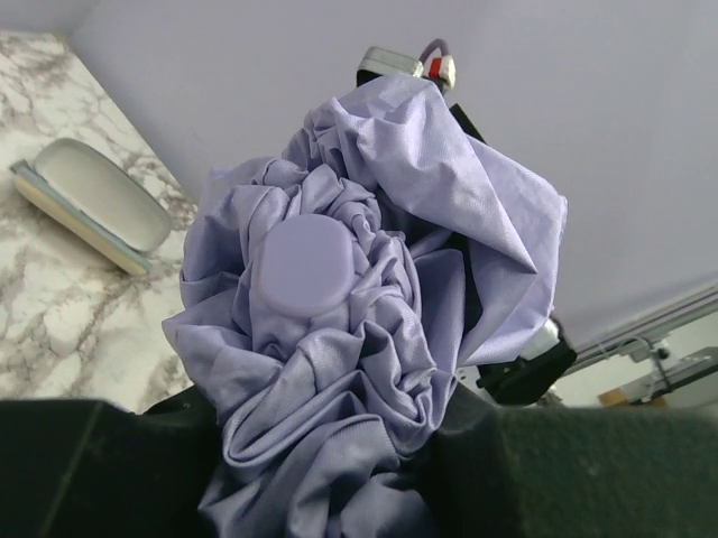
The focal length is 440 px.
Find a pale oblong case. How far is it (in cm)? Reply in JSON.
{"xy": [95, 202], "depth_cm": 60.0}
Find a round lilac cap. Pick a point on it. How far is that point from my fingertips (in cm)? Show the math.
Where the fingertips would meet: pixel (343, 329), depth ≈ 14.9 cm
Round lilac cap: pixel (303, 263), depth ≈ 8.3 cm
Ahead = object depth - fingertip depth = 8.3 - 14.9 = -6.6 cm
Right of the fingertips ≈ -0.5 cm
Down from the fingertips ≈ -2.1 cm
Straight-line distance = sqrt(ahead^2 + right^2 + down^2) = sqrt((-6.6)^2 + (-0.5)^2 + (-2.1)^2) = 6.9 cm
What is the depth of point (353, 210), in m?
0.09
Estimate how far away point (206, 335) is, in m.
0.08
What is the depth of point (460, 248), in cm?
10.9
